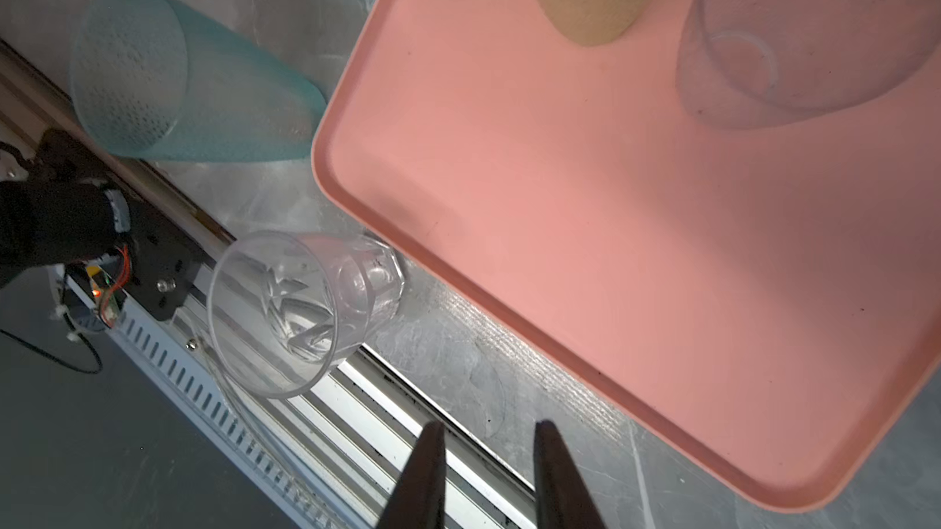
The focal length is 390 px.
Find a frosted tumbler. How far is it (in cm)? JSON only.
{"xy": [180, 93], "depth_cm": 18.4}
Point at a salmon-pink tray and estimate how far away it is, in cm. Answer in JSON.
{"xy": [753, 280], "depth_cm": 22.7}
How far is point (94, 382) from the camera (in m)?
0.36
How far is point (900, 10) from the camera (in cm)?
12.8
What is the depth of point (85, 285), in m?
0.34
